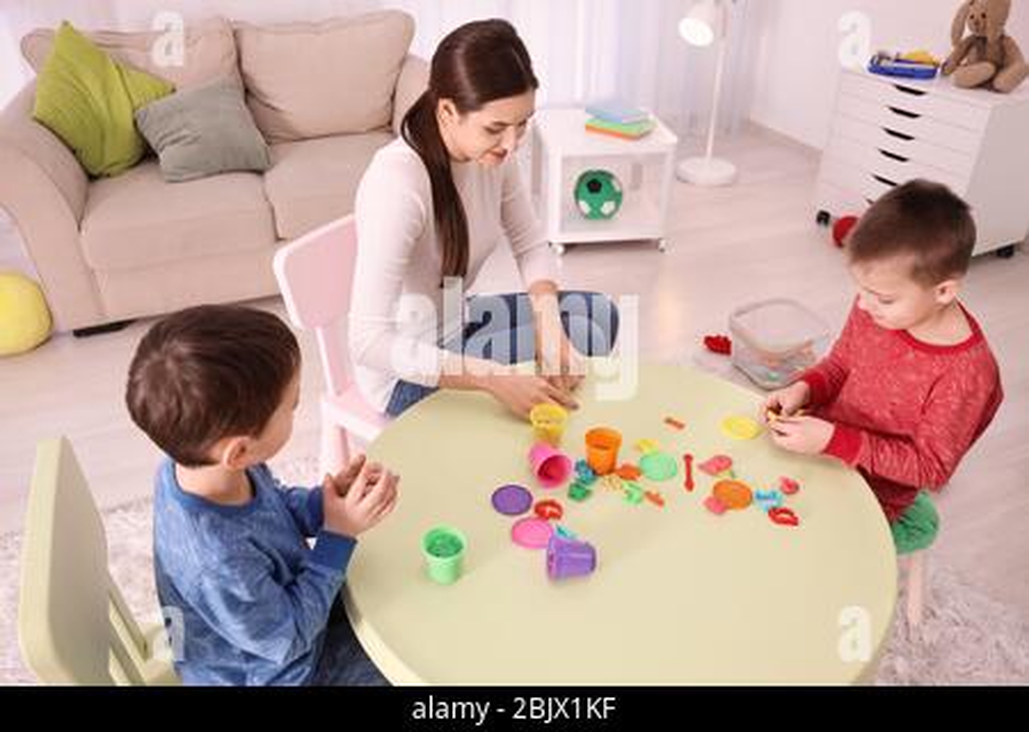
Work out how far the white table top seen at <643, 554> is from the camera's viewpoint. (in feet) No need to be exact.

7

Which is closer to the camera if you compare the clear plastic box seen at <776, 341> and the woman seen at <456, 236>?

woman

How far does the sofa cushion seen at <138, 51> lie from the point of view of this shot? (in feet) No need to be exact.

12

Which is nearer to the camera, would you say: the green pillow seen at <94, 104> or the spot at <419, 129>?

spot at <419, 129>

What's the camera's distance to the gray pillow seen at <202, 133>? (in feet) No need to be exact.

12

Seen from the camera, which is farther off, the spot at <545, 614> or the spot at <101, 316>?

spot at <101, 316>

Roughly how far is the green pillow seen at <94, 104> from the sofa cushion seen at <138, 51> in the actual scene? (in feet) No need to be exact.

1

